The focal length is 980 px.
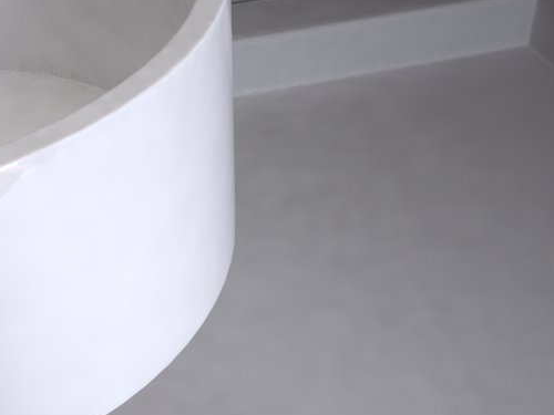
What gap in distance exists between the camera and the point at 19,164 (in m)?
0.38

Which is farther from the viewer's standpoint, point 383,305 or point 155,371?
point 383,305

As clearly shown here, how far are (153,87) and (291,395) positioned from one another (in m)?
1.07

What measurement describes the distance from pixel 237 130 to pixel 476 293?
633mm

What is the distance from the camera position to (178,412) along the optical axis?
140 cm

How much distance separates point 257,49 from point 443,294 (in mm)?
721

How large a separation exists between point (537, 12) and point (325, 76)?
0.48 meters

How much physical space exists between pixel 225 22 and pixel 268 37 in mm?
1593

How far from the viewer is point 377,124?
2023 mm

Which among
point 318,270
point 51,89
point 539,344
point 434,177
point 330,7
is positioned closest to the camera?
point 51,89

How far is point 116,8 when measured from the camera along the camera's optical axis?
0.67 m

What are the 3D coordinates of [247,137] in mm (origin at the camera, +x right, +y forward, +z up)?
(-60, 1984, 139)

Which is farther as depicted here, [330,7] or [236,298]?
[330,7]

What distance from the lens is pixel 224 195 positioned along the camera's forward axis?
54 centimetres

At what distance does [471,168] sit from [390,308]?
0.43 meters

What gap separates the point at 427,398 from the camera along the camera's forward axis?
1.43m

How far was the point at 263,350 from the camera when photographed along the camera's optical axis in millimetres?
1506

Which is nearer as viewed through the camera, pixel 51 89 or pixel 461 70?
pixel 51 89

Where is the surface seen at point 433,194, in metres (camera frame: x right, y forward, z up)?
(0.28, 1.83, 0.02)

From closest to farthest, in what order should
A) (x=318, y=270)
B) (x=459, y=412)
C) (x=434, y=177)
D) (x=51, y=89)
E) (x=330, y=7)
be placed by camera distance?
(x=51, y=89)
(x=459, y=412)
(x=318, y=270)
(x=434, y=177)
(x=330, y=7)

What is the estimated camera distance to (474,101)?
2.09m

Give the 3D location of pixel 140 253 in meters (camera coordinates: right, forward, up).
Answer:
(-0.06, 0.46, -0.02)

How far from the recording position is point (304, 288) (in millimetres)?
1623
